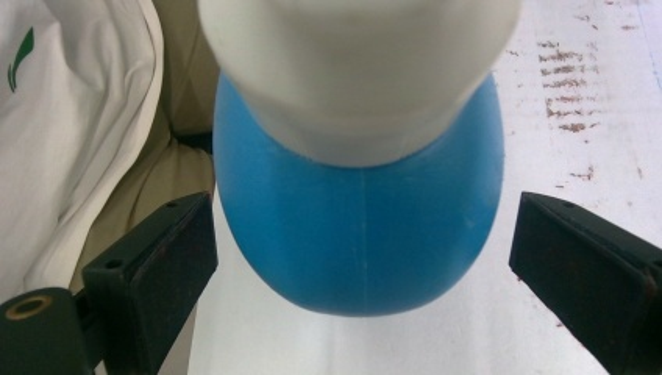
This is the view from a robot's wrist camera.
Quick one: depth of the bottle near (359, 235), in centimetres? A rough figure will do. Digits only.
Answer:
5
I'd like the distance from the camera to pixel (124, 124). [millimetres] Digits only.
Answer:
336
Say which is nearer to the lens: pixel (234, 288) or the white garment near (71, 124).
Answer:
pixel (234, 288)
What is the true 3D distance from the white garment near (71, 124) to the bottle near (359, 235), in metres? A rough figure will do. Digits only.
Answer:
0.33
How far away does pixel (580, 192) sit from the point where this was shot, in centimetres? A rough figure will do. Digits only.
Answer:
22
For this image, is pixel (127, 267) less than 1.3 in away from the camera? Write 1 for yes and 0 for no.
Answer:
0
